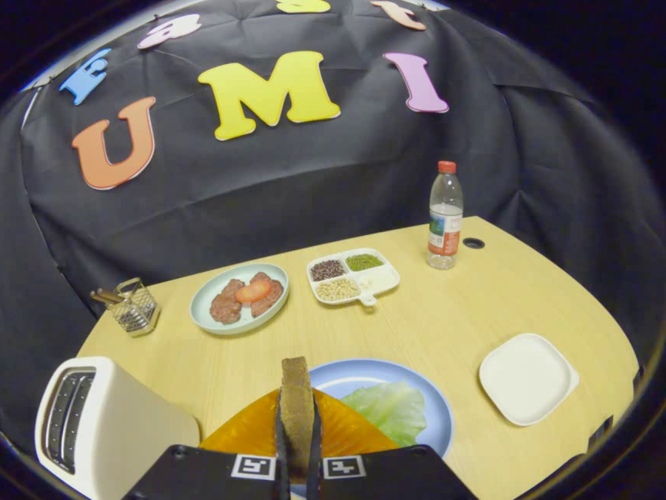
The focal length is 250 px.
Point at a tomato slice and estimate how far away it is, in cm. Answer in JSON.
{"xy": [253, 291], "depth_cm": 46.4}
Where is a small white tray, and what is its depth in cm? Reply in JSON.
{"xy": [379, 278], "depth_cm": 44.4}
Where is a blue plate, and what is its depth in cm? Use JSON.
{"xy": [342, 376], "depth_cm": 28.2}
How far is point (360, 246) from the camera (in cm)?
59.9
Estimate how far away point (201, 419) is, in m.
0.26
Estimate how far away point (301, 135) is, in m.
0.57
